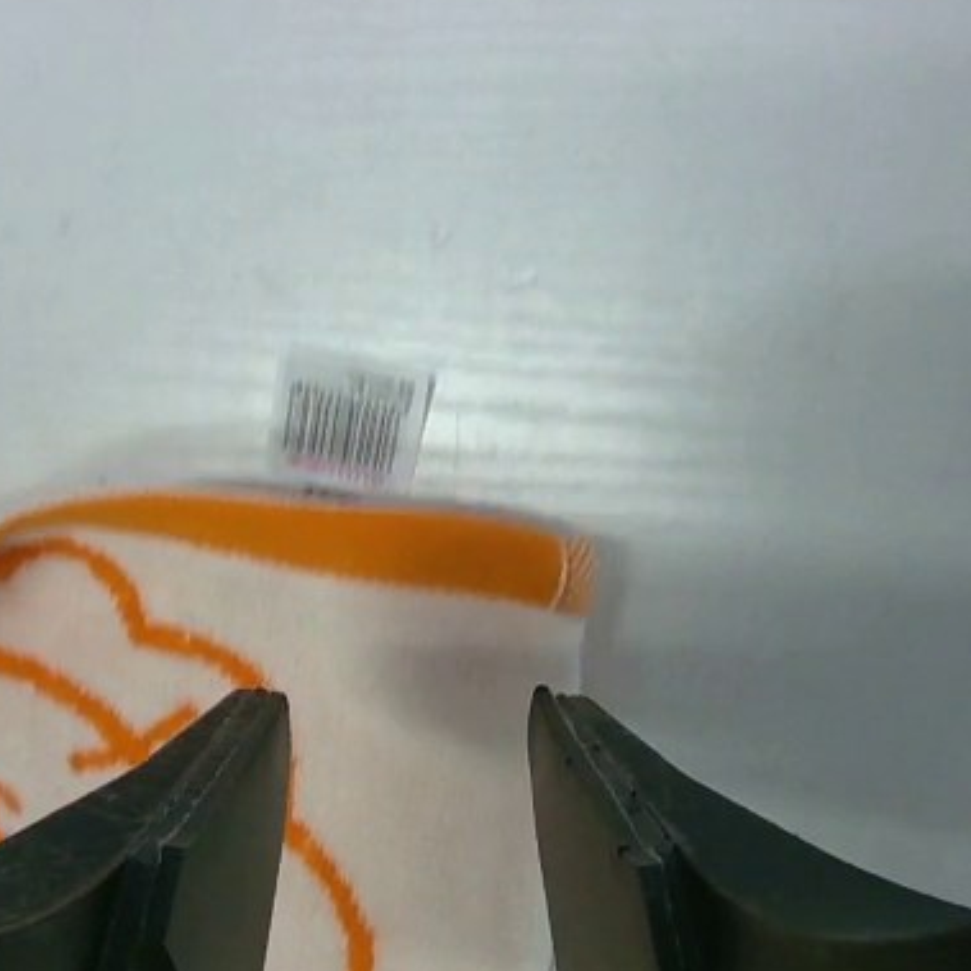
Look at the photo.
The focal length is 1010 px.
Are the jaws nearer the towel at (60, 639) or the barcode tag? the barcode tag
